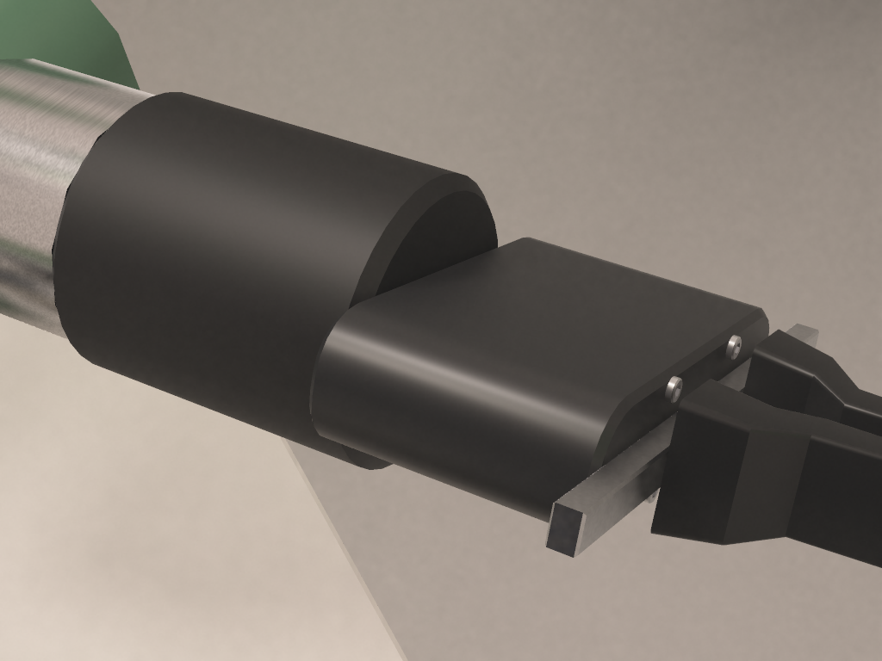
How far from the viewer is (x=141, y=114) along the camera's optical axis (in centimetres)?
35.7

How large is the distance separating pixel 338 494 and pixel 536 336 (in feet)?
3.73

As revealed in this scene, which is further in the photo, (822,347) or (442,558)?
(822,347)

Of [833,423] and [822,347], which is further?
[822,347]

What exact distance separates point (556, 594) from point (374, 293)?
106.4 cm

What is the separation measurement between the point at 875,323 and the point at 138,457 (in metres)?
1.16

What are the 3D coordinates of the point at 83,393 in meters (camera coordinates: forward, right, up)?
(0.576, -0.124, -0.022)

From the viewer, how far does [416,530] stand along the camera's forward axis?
1.41 metres

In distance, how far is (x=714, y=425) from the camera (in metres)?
0.29

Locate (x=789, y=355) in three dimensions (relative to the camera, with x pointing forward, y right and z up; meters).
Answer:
(0.330, 0.069, -0.005)

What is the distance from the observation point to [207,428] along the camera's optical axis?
56.4 cm

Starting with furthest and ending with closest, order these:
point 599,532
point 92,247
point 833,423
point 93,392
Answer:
point 93,392 → point 92,247 → point 833,423 → point 599,532

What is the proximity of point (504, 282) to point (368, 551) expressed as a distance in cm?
106.9

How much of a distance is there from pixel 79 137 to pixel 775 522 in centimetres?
16.8

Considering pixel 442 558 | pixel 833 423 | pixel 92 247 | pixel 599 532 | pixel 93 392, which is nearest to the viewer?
pixel 599 532

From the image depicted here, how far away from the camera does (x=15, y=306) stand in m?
0.37

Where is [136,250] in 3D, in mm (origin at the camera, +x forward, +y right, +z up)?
(342, -63, 17)

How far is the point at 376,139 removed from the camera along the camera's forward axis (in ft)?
5.89

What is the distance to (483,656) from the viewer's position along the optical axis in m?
1.31

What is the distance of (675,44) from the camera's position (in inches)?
75.86

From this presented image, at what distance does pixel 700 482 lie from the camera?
297 mm

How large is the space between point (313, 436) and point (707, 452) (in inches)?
3.37
